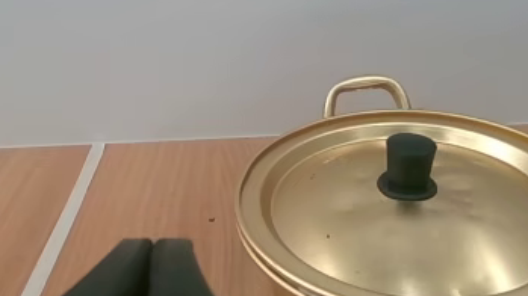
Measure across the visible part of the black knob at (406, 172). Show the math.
Real size ≈ 3.1 cm
Edges: (406, 133), (406, 201)
Apparent size = 201 - 133 = 68 px
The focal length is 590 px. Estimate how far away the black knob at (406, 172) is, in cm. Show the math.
Distance = focal length × real size / apparent size = 590 × 3.1 / 68 = 26.9 cm
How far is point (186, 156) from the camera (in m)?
0.482
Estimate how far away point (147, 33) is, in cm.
46.7
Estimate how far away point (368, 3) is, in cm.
44.7
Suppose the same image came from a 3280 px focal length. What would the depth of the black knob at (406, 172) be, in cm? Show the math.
Distance = focal length × real size / apparent size = 3280 × 3.1 / 68 = 149.5 cm
